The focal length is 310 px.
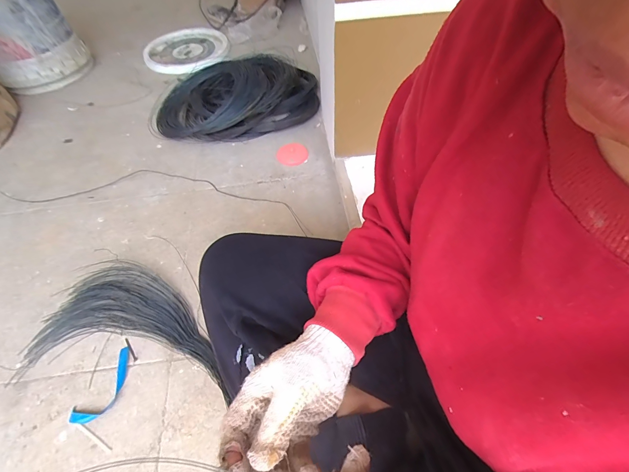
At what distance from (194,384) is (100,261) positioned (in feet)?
1.004

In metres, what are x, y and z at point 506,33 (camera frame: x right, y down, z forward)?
(0.110, -0.115, 0.178)

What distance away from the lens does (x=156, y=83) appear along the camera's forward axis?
92.9cm

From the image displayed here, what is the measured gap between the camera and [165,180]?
2.388 ft

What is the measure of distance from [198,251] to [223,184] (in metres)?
0.188

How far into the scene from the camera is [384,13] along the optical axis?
452 mm

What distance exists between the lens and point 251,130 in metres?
0.798

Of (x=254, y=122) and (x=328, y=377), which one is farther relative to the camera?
(x=254, y=122)

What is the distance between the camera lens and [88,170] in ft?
2.472

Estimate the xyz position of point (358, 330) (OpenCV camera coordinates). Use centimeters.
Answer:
(4.4, 9.4, 31.0)

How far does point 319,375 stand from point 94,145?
0.832 meters

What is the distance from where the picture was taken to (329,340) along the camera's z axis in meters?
0.295

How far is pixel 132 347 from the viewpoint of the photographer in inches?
20.68

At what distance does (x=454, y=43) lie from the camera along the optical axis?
0.206 metres

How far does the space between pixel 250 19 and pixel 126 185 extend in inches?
31.78

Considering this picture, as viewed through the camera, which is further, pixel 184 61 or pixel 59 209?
pixel 184 61

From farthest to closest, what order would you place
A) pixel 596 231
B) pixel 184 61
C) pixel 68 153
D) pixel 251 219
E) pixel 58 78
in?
pixel 184 61, pixel 58 78, pixel 68 153, pixel 251 219, pixel 596 231

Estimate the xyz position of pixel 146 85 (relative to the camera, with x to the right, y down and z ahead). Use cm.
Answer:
(-49.9, -44.6, 92.5)

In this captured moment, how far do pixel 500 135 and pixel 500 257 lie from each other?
7.8 cm

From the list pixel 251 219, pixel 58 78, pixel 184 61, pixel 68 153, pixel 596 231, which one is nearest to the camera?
pixel 596 231

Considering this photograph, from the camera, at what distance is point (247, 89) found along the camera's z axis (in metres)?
0.838

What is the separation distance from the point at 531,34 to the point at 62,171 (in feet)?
3.026

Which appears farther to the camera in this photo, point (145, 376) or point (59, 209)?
point (59, 209)
